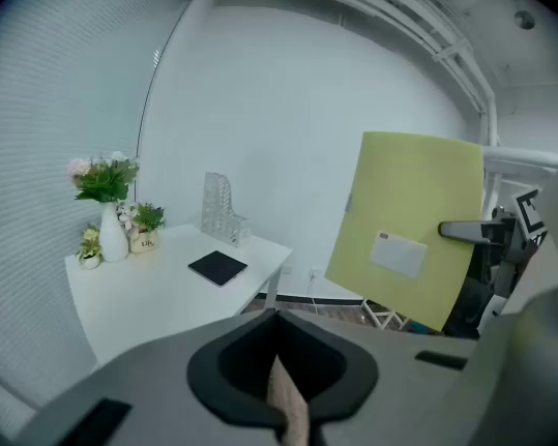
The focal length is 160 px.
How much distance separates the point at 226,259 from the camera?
21.99 inches

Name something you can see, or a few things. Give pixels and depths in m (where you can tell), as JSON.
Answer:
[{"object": "white wire file holder", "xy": [221, 210]}, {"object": "folder", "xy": [413, 228], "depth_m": 0.207}]

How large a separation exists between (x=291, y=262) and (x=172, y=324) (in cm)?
110.2

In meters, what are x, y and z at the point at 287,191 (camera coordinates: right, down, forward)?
(0.061, -0.232, 1.155)

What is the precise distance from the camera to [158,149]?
926 mm

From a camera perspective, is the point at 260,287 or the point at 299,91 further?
the point at 299,91

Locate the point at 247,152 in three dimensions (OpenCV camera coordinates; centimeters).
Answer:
(-22.0, -50.7, 106.7)

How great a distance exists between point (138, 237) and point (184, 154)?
81.2cm

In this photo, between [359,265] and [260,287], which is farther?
[260,287]

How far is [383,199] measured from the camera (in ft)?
0.789

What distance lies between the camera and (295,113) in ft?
3.375

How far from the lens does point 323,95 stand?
1.007 meters

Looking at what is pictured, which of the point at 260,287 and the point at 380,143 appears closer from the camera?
the point at 380,143

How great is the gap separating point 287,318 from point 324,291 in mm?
1545

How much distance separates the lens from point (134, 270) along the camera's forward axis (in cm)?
37.0

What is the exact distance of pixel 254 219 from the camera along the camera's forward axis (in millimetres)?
1181

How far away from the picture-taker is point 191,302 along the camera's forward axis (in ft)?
1.106

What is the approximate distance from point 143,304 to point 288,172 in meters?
1.094
